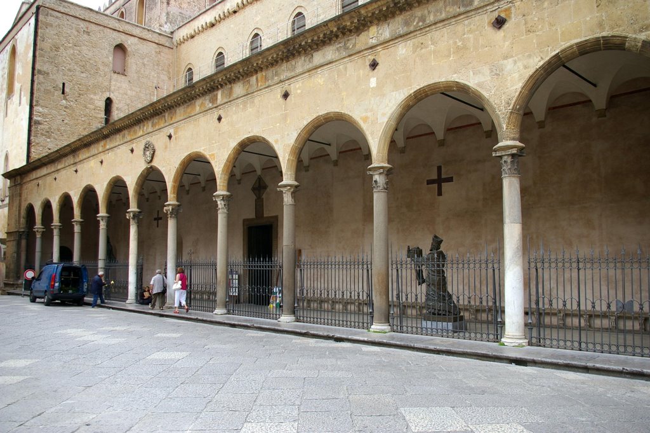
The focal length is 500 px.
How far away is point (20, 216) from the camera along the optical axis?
27.0 m

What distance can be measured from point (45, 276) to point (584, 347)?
1785 centimetres

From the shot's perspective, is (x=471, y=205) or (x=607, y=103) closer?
(x=607, y=103)

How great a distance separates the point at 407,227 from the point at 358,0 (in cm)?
733

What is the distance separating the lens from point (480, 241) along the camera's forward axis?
41.5 ft

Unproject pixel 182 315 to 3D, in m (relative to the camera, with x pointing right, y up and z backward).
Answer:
(-3.95, -2.74, -13.88)

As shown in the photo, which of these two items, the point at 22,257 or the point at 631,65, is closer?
the point at 631,65

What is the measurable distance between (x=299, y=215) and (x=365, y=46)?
24.7 feet

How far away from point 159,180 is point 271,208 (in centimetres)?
675

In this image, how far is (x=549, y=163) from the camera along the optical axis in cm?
1173

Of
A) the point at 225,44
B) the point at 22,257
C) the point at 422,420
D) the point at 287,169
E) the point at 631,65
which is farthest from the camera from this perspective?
the point at 22,257

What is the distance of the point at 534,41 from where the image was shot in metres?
8.30

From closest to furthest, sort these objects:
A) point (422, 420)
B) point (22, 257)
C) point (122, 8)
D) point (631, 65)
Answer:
point (422, 420) < point (631, 65) < point (22, 257) < point (122, 8)

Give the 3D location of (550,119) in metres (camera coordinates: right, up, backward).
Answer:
(5.31, 2.28, -11.78)

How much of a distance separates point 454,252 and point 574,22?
6560 millimetres

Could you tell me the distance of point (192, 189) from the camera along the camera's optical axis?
21.8 m

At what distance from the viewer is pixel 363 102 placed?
10711mm

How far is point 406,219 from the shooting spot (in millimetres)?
14156

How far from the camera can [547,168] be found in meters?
11.8

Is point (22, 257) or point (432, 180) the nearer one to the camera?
point (432, 180)

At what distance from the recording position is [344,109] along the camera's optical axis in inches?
436

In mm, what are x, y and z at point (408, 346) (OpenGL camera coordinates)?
(1439, -2233, -8641)

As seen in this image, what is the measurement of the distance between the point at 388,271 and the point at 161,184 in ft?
51.8
